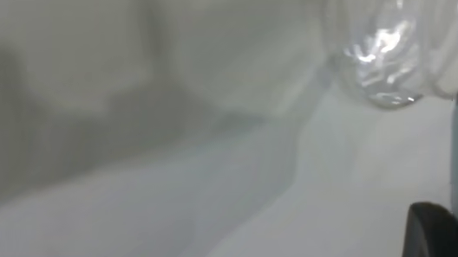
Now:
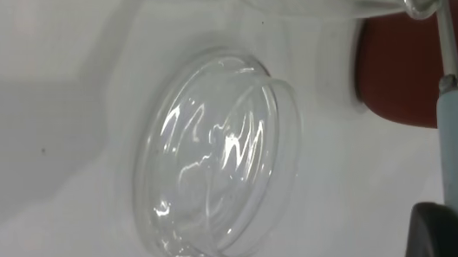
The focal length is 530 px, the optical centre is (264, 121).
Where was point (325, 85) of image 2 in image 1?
out of view
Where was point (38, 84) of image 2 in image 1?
out of view
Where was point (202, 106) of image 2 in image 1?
out of view
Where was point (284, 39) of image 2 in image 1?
out of view
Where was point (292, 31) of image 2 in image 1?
out of view
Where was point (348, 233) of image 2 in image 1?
out of view
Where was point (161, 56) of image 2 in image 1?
out of view
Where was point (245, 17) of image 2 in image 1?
out of view
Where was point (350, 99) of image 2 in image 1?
out of view
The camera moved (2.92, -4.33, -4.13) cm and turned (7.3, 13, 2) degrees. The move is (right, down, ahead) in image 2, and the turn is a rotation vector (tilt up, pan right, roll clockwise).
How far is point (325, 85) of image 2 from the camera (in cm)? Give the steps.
Same point in image 1: out of view, so can't triangulate
Depth ~ 31.2 cm
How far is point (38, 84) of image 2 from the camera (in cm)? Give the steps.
Same point in image 1: out of view, so can't triangulate
Depth ~ 14.4 cm
